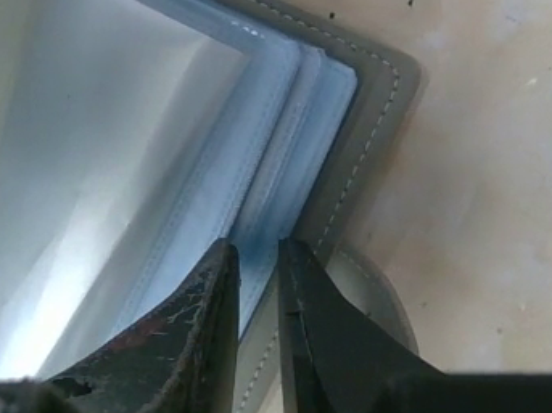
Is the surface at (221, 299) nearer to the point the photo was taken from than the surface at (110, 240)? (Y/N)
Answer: Y.
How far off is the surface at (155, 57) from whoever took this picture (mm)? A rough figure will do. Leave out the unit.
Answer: 141
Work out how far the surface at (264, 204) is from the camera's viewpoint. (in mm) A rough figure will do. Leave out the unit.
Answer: 147
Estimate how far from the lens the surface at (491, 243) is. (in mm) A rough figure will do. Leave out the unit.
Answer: 146
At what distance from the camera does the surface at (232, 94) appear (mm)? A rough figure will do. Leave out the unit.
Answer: 139
